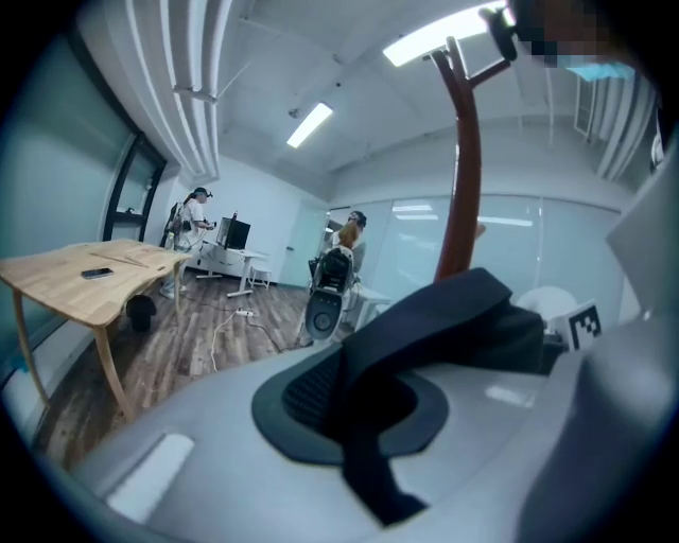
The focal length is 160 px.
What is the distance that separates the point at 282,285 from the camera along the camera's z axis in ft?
13.45

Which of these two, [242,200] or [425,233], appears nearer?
[425,233]

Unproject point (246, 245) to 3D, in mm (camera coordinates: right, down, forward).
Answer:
(-2182, -506, 3392)

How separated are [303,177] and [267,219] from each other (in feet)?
4.88

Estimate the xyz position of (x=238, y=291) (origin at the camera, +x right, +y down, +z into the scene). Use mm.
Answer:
(-2022, 473, 2830)

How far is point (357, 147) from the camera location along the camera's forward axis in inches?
119.56

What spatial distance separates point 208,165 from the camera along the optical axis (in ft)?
6.75

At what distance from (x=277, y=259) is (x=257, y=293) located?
1100 mm

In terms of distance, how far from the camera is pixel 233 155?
278.9 cm

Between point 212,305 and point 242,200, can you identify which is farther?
point 242,200

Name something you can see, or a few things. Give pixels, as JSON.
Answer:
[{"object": "cloth", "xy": [424, 329]}]

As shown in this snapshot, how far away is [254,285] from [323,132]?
370.8 centimetres

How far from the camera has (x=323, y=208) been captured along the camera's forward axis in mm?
4410

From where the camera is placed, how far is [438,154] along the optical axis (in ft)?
7.32

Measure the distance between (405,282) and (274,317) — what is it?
2.11 m

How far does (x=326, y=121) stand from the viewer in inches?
94.25

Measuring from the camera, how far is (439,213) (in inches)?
83.06
